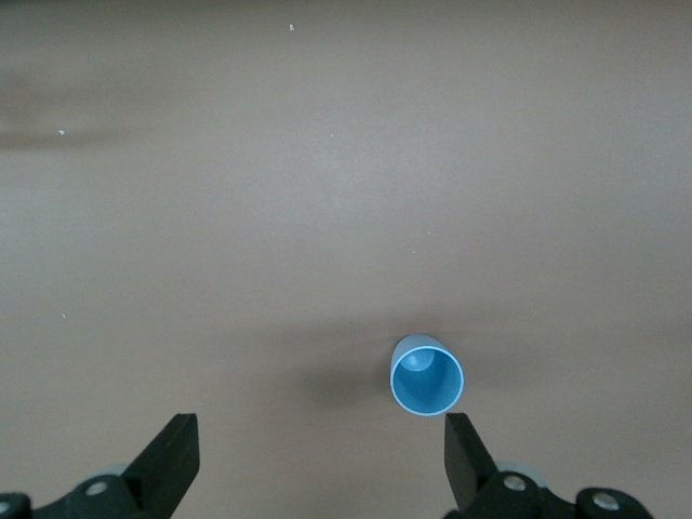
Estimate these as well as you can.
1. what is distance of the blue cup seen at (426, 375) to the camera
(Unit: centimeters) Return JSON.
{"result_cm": 54.1}
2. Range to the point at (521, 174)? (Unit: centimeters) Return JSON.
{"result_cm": 52.4}
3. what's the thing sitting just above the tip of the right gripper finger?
it's a light blue cup.
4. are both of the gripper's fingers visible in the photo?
yes, both fingers show at the bottom of the photo.
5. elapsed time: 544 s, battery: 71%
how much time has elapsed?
544 s have elapsed.
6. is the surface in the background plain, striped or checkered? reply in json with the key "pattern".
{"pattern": "plain"}
